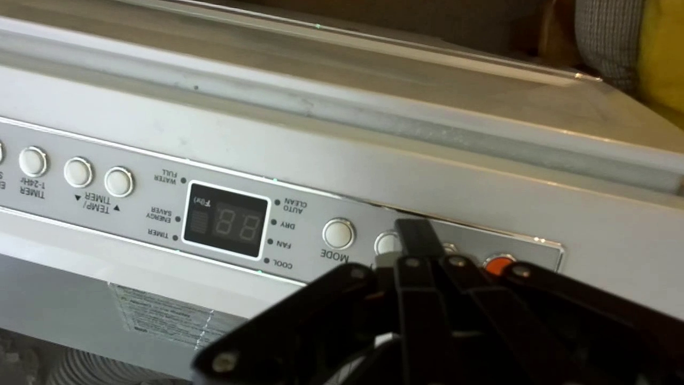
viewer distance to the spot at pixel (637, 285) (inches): 7.0
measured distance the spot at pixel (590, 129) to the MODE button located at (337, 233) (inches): 5.1
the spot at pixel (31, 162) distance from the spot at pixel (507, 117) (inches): 9.4
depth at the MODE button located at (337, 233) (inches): 7.4
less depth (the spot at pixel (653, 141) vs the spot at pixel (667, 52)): spot at pixel (653, 141)
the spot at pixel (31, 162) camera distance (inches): 8.0
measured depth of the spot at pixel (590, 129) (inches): 7.4
